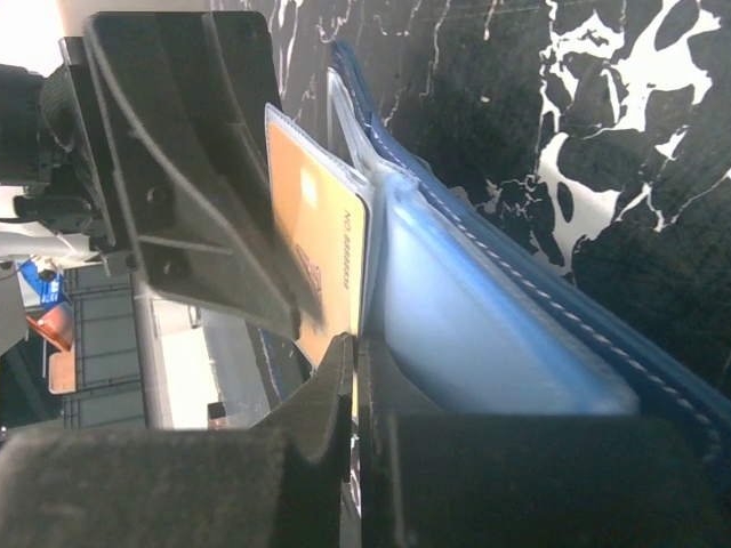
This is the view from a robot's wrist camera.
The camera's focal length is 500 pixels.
Input: What distance separates point (231, 139) from the camera? Tell me briefly.
Output: It's about 17.9 cm away.
Input: Give me the depth of point (507, 75). Tell me briefly.
Output: Looks like 13.6 cm.
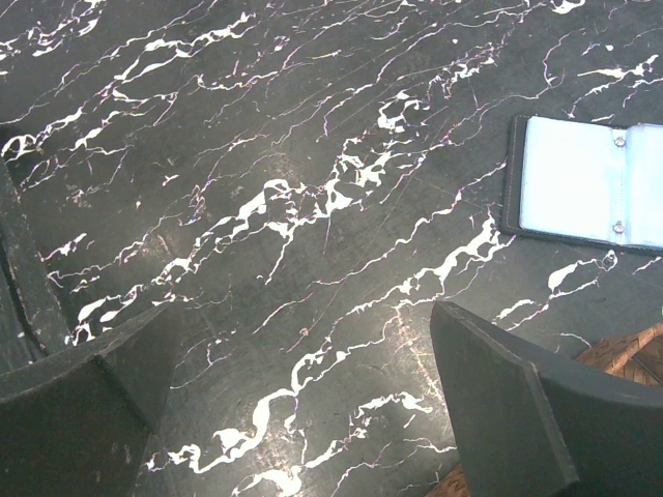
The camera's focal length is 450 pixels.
Input: What distance separates point (103, 303) from the camera? Tell me briefly.
Output: It's about 35.7 cm away.
Input: Give me the depth of point (611, 323). Tell me briefly.
Output: Looks like 31.2 cm.
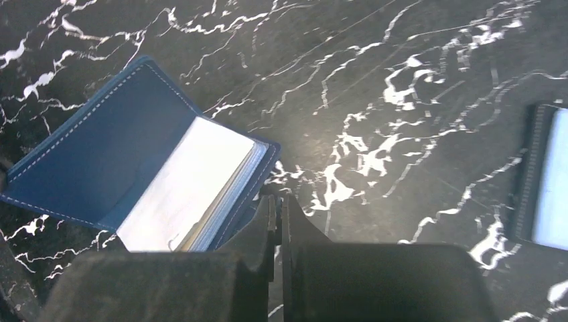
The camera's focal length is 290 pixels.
Input: What distance separates point (234, 134) from the camera? Tell me briefly.
Output: It's about 16.4 cm away.
Input: Give me the depth of point (235, 28). Tell me briefly.
Output: Looks like 19.9 cm.
